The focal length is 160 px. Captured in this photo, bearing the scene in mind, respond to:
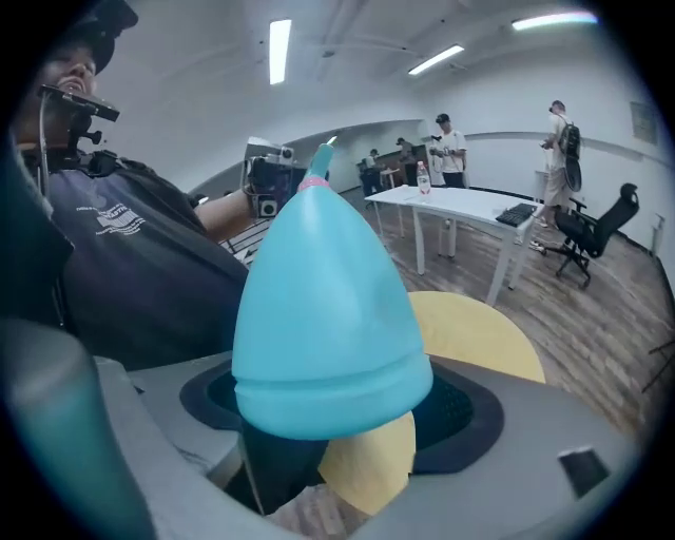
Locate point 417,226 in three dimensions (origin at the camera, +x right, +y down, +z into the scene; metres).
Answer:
(0.792, -0.423, 1.424)

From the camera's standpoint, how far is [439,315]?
1.506ft

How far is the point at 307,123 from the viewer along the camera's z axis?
9.754 feet

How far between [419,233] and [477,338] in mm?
1310

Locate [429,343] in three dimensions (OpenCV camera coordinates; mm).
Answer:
(275, 214, 403)

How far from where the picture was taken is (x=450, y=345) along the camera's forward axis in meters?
0.372

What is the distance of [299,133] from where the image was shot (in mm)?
3044

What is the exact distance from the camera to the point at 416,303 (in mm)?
533

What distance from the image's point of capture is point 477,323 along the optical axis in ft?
1.261

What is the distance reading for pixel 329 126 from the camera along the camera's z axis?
122.97 inches

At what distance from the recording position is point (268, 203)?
0.273m

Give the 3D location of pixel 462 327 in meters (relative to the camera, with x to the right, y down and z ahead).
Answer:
(0.386, 0.176, 0.396)

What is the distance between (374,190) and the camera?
14.156ft
